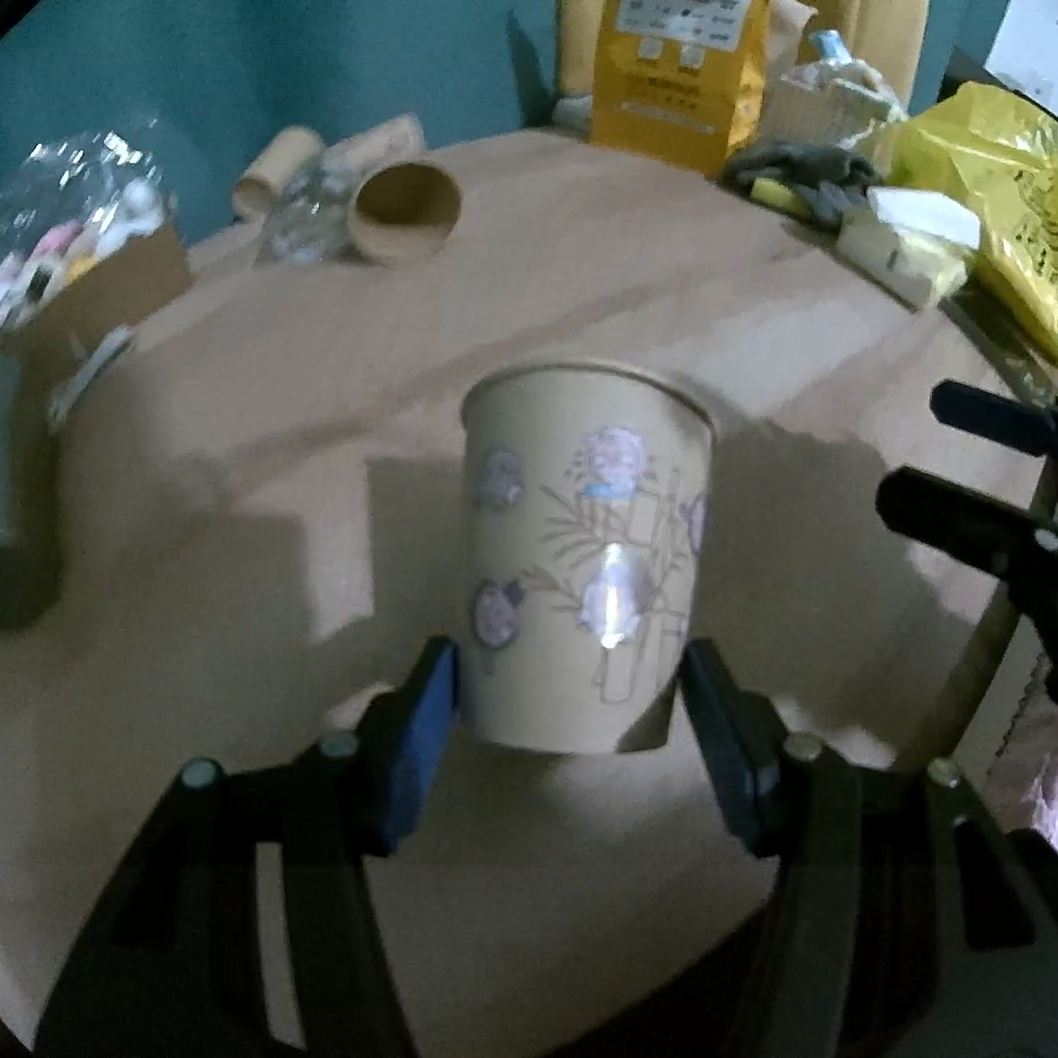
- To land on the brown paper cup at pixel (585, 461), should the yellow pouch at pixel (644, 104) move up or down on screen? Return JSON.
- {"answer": "down"}
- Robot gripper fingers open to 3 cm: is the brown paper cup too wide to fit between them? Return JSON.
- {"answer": true}
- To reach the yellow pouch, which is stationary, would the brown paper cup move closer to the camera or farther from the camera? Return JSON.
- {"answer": "farther"}
